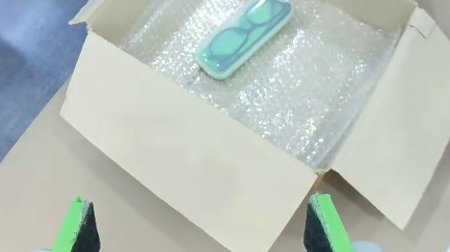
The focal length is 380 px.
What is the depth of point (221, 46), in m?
0.520
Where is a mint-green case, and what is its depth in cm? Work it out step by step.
Location: (245, 34)
Edge pixels: (231, 20), (258, 49)
Size in pixels = sqrt((258 - 231)^2 + (49 - 20)^2) = 40 px
Real size: about 5.7 cm
Depth = focal length * real size / size in pixels = 380 * 5.7 / 40 = 54.1 cm
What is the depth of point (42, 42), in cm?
177.9
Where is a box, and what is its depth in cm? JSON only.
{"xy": [196, 171], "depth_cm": 41.4}
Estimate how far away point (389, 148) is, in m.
0.365
